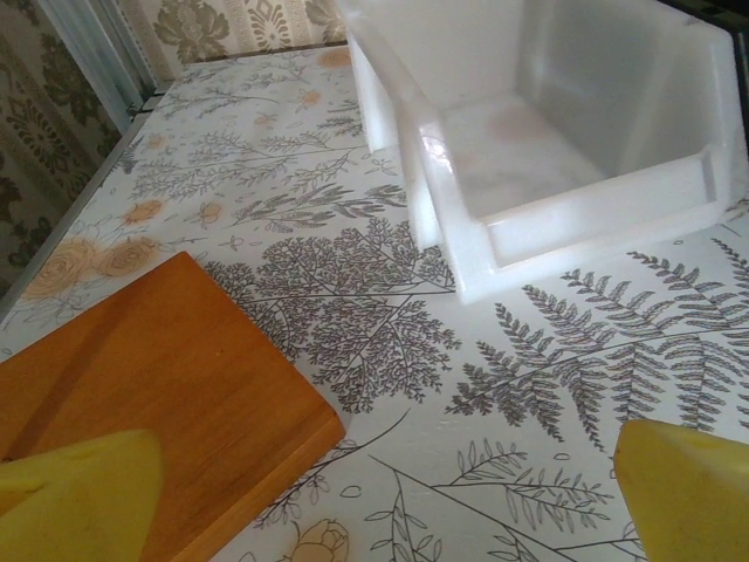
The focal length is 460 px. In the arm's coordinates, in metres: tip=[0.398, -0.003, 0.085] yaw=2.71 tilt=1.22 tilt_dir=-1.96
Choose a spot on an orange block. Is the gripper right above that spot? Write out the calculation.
Orange block: at (153, 375)
Where the gripper would land: (413, 538)
Gap right in the image ~ -0.095 m
Gap up in the image ~ 0.054 m
Image right, in the arm's axes = (cos(yaw), sin(yaw)) = (cos(2.71), sin(2.71)) = (-0.908, 0.418)
Image up, in the arm's axes = (-sin(yaw), cos(yaw)) = (-0.418, -0.908)
Move = gap right * image right + gap up * image up = -0.095 * (-0.908, 0.418) + 0.054 * (-0.418, -0.908) = (0.064, -0.089) m
New position = tip + move = (0.398, -0.003) + (0.064, -0.089) = (0.462, -0.092) m
Length of the move = sqrt(0.064**2 + (-0.089)**2) = 0.110 m
Lined up (within 0.02 m)? 0.110 >= 0.02, so no
